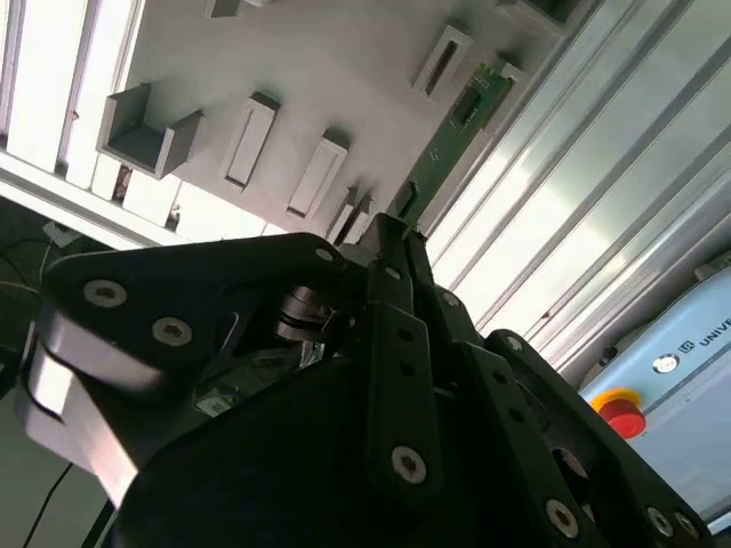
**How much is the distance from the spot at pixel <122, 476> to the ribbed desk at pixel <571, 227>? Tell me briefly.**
Best guess: 30.8 cm.

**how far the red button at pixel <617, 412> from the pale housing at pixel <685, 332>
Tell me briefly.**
Approximately 7.2 cm.

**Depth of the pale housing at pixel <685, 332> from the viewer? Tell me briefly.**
It's roughly 30.0 cm from the lens.

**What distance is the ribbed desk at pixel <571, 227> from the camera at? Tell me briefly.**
It's about 30.9 cm away.

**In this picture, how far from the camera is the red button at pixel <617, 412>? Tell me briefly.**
31.9 cm from the camera.

